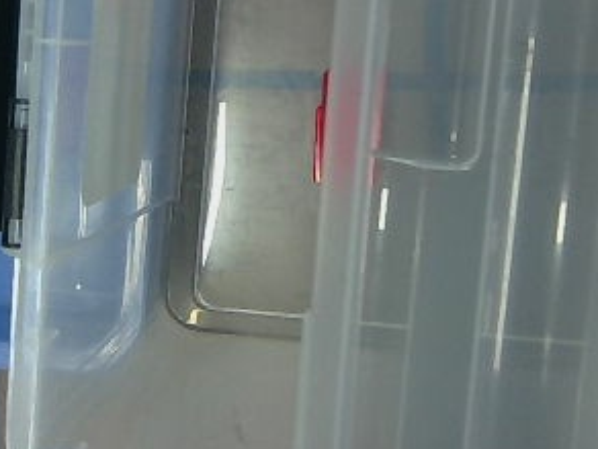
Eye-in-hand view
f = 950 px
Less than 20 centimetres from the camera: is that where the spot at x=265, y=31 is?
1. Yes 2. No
2. No
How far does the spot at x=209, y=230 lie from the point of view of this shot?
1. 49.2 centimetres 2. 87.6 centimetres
1. 49.2 centimetres
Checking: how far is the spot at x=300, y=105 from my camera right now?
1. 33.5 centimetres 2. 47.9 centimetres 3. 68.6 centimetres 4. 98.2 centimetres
2. 47.9 centimetres
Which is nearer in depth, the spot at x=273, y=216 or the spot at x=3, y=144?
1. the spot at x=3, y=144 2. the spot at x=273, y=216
1. the spot at x=3, y=144
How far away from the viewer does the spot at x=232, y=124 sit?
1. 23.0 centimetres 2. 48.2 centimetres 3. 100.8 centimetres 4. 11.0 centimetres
2. 48.2 centimetres
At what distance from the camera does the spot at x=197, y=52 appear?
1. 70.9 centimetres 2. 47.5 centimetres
2. 47.5 centimetres
